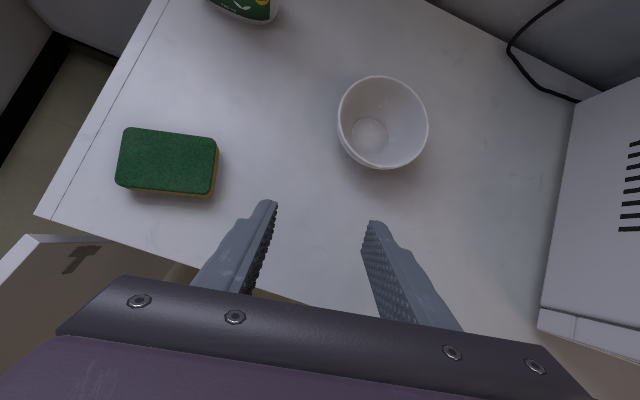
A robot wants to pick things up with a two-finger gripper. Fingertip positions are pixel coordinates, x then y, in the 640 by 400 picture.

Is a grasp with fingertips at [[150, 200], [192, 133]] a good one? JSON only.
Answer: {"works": true}

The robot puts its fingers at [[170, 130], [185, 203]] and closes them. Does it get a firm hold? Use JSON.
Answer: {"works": true}

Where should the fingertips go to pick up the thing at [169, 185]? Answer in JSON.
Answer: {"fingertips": [[167, 203], [179, 130]]}

